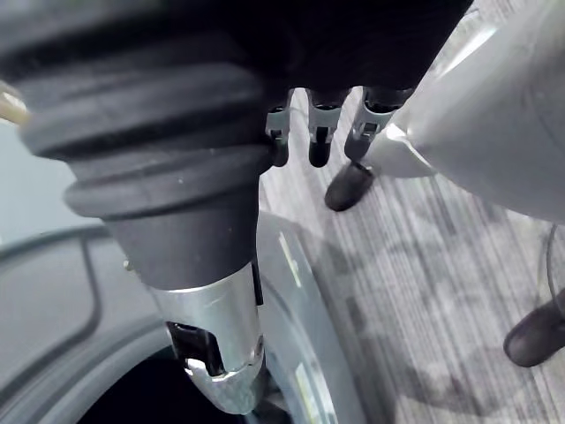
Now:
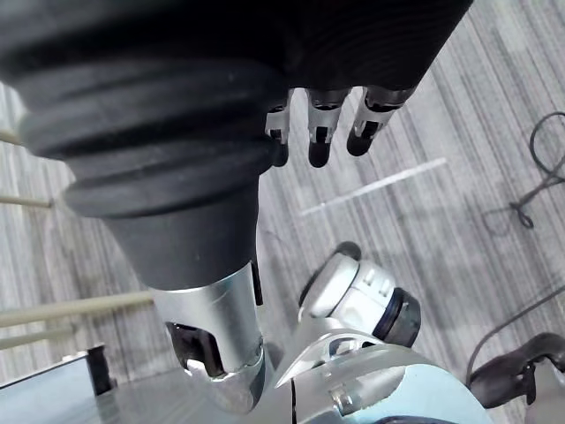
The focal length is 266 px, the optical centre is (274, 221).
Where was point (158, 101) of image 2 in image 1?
on the gripper
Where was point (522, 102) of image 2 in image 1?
out of view
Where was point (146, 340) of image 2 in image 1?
hidden
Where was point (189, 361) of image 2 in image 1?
on the gripper
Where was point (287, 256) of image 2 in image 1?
hidden
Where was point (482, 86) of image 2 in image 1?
out of view
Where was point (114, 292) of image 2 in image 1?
hidden
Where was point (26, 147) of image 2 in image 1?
on the gripper
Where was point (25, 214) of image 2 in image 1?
hidden
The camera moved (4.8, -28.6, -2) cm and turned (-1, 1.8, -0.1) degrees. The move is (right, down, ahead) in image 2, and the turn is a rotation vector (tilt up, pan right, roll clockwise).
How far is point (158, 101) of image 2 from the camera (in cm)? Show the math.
Match in image 1: it moves with the camera, so can't triangulate
Estimated depth ~ 4.5 cm
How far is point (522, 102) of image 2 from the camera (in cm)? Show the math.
Match in image 1: out of view, so can't triangulate
Estimated depth ~ 51.8 cm
